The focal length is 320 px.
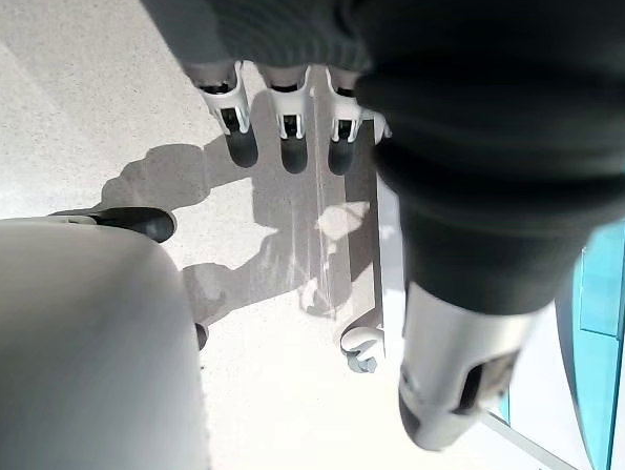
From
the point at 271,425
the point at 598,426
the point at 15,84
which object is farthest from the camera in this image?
the point at 271,425

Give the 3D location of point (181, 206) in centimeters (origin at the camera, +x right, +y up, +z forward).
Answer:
(-25.4, 5.3, 62.1)

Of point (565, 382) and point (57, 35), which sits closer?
point (565, 382)

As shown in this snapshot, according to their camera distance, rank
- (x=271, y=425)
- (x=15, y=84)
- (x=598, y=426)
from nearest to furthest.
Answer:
1. (x=598, y=426)
2. (x=15, y=84)
3. (x=271, y=425)

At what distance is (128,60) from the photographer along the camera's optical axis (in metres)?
0.573

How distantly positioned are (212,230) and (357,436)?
658 mm

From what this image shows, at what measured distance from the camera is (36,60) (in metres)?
0.523

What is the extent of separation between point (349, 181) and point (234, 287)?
1.142 feet

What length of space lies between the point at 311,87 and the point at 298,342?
0.558 m

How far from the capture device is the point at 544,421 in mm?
375

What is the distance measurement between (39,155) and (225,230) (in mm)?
315

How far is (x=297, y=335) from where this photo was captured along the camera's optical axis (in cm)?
73.0

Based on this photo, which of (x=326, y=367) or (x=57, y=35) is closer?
(x=57, y=35)

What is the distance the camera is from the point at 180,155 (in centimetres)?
61.4

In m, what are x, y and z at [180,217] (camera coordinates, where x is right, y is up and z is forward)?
(-0.257, 0.033, 0.622)

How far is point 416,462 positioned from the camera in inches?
35.83

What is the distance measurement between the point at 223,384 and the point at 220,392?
0.019 m

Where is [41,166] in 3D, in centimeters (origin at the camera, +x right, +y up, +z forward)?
(-44.3, 11.0, 53.4)

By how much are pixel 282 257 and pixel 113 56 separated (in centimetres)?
45.9

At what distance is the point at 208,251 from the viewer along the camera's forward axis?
0.645 m

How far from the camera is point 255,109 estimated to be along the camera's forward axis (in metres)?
0.656

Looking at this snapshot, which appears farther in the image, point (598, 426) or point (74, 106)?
point (74, 106)

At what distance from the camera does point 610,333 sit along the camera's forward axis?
0.305m
